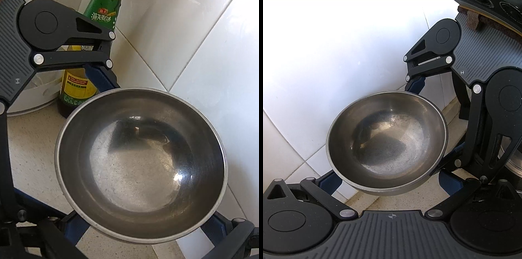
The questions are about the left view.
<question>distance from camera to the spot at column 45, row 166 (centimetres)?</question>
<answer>29.2cm</answer>
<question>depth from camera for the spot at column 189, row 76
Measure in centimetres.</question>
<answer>27.7cm</answer>
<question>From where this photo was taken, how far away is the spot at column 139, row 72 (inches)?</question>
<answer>14.9in</answer>
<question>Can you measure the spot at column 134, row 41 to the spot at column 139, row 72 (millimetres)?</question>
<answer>68mm</answer>
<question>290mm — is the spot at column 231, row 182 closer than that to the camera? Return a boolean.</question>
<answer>true</answer>
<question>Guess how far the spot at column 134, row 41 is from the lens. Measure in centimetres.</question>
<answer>38.0cm</answer>
